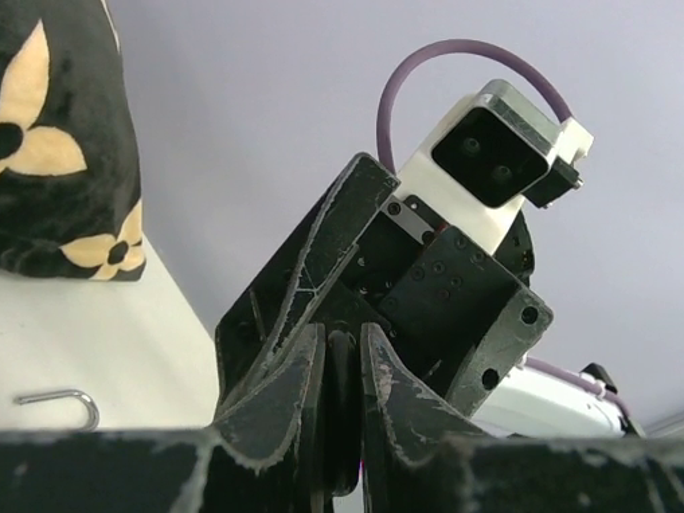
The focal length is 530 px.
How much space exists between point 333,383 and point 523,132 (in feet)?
0.455

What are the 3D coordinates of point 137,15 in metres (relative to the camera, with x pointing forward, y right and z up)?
(0.756, -0.293, 0.346)

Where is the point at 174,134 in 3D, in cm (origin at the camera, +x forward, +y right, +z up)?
(78.7, -25.0, 18.1)

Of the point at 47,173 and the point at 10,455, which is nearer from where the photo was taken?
the point at 10,455

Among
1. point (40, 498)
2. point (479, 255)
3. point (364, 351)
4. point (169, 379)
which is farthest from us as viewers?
point (169, 379)

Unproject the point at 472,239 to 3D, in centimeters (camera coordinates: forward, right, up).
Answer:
(22.3, 5.5, 0.7)

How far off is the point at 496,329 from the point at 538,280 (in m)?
0.585

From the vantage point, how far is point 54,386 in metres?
0.485

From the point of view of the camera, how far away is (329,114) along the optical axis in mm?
746

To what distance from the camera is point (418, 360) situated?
22.6 centimetres

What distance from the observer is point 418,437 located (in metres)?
0.072

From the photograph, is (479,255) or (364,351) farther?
(479,255)

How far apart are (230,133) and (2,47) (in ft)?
1.346

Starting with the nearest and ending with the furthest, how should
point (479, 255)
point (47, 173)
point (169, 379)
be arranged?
1. point (479, 255)
2. point (47, 173)
3. point (169, 379)

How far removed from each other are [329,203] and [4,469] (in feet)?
0.583

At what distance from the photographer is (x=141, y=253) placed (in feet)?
2.105

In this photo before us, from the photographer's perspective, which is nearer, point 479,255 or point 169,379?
point 479,255

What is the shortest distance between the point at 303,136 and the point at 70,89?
14.21 inches

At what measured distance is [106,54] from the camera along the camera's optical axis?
0.506 metres

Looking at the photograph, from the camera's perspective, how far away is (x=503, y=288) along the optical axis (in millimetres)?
222

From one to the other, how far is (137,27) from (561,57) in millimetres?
591

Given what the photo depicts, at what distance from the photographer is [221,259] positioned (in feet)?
2.689

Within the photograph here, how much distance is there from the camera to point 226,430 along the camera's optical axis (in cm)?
7.6
